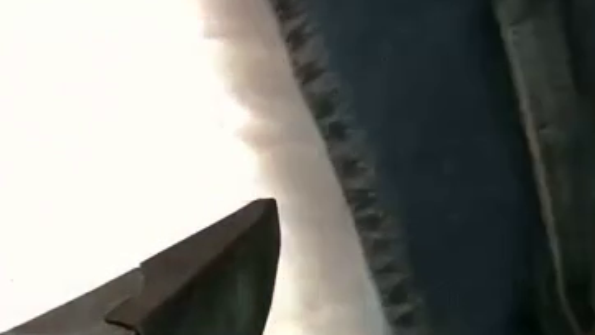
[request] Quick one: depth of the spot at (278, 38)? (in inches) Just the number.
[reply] 8.3
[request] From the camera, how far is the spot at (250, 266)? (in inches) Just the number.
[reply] 3.6
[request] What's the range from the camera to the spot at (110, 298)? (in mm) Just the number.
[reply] 71
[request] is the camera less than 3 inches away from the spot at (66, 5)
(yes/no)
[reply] no
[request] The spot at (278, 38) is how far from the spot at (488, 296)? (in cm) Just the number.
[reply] 12.3
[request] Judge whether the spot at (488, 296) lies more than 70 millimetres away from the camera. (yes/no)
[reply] yes
